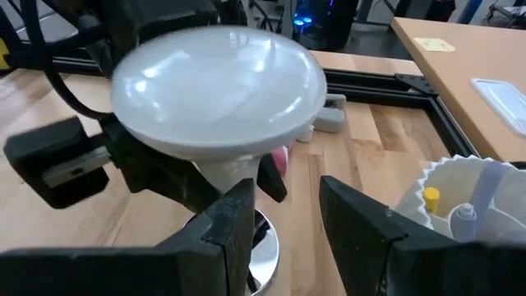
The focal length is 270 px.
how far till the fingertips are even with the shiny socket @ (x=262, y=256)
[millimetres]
99 millimetres
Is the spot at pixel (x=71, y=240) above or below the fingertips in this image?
below
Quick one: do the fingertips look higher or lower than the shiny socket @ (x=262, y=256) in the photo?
higher
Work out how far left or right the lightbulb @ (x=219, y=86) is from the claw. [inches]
1.1 inches to the left
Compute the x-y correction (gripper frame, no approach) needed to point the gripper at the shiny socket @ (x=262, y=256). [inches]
0.4 inches to the left and 4.9 inches down
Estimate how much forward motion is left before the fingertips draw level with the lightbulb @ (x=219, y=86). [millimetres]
15 millimetres
